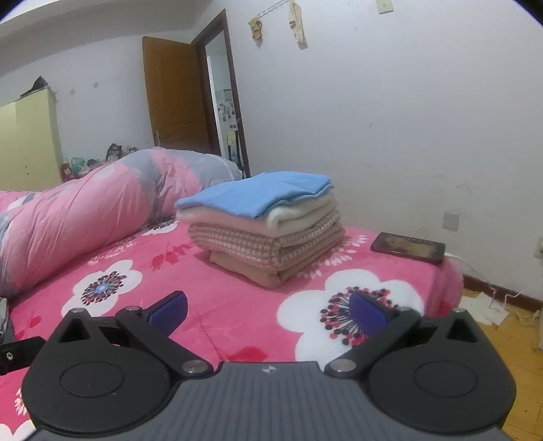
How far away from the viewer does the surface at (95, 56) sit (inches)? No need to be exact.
65 inches
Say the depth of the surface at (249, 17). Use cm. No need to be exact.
143 centimetres
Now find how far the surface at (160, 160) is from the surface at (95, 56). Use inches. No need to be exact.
84 inches
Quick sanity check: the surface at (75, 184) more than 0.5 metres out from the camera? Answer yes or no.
yes
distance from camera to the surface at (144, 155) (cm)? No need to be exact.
88 centimetres
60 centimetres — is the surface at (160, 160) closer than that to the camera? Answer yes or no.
no
